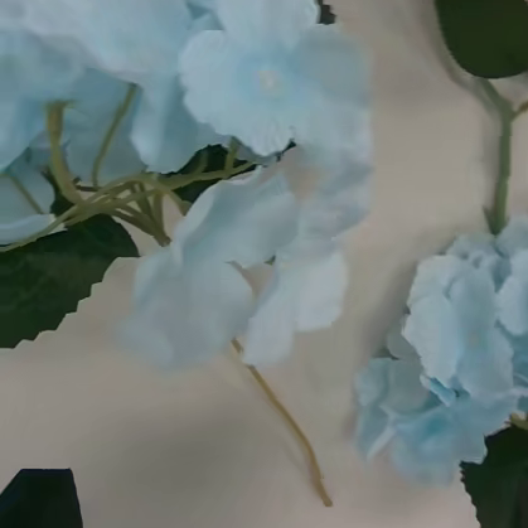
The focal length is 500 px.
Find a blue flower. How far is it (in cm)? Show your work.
Position in the image: (270, 69)
Edges: (215, 30), (357, 119)
Span in pixels = sqrt((357 - 215)^2 + (119 - 30)^2) = 168 px
Real span: about 4.1 cm
Distance from the camera = focal length * real span / span in pixels = 500 * 4.1 / 168 = 12.2 cm
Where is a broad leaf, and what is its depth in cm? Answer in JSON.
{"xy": [484, 28], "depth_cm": 21.0}
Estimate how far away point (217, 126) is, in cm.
11.4
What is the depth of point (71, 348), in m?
0.216
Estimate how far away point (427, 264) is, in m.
0.249
